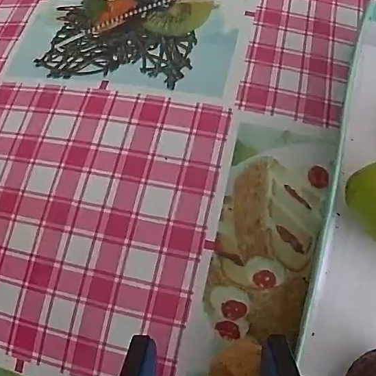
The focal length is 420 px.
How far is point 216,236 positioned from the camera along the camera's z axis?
15.8cm

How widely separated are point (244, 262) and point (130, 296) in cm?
4.4

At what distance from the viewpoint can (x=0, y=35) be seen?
0.678ft

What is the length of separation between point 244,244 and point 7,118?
0.123 m

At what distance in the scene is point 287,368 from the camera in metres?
0.092

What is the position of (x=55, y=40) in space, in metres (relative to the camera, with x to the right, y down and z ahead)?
(-0.068, -0.077, 0.201)

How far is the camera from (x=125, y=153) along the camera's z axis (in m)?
0.173

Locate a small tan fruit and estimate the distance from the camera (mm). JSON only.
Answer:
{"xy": [236, 373], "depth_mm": 117}

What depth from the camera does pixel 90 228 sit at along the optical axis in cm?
16.2

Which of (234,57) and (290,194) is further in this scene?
(234,57)

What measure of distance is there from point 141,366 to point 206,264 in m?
0.063

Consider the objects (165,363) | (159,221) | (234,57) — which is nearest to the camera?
(165,363)

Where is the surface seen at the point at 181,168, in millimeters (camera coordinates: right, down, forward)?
(-2, -8, 169)

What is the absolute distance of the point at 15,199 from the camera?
0.168 meters

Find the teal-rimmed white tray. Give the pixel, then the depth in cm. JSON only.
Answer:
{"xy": [370, 17], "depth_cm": 17.2}

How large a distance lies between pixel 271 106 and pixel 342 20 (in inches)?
2.76

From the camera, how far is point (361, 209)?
0.134 meters

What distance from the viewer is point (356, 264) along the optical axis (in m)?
0.148

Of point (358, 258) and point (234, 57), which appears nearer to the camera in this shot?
point (358, 258)
